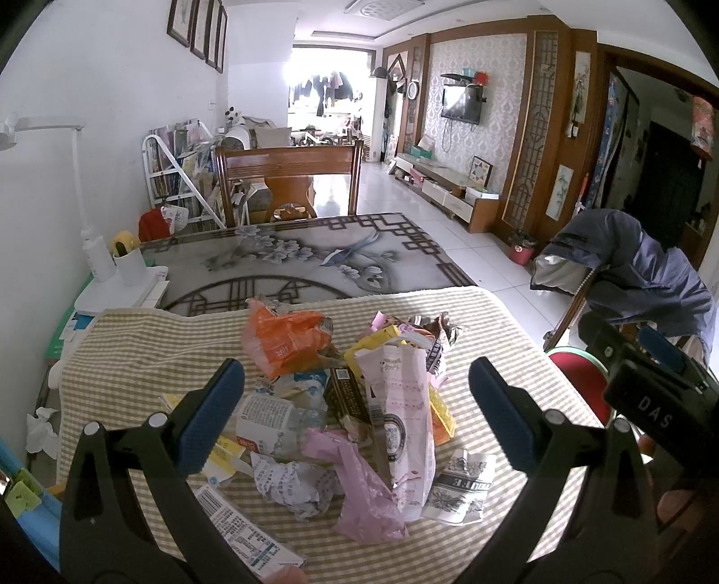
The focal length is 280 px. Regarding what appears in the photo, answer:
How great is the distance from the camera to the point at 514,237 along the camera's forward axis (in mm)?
2164

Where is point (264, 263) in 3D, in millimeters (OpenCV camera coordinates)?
(-191, -39, 545)

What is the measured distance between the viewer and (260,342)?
0.976 ft

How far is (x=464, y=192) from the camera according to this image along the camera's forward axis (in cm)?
262.3

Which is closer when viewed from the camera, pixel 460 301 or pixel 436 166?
pixel 460 301

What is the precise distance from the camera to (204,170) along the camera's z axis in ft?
3.92

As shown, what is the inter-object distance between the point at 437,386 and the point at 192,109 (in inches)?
78.55

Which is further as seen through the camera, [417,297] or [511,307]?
[511,307]

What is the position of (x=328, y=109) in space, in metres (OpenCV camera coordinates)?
(-0.549, -3.281, 4.526)

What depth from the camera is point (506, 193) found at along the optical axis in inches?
92.25

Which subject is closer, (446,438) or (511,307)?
(446,438)

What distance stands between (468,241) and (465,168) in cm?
111.8

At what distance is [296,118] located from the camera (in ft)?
14.71

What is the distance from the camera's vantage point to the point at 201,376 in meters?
0.31

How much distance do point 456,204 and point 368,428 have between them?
9.126 ft

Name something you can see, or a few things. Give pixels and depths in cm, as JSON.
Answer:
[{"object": "orange bag", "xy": [282, 341], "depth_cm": 29.9}, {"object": "pink plastic bag", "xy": [364, 499], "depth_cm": 16.2}, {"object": "black-and-white wrapper", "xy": [463, 487], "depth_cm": 19.1}, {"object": "wooden chair", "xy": [287, 179], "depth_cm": 70.9}, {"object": "long pink paper wrapper", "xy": [404, 413], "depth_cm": 21.0}, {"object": "striped cloth", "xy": [134, 359], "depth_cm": 28.4}]

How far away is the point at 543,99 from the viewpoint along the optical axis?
5.175 feet

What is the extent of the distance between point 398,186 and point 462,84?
5.414ft
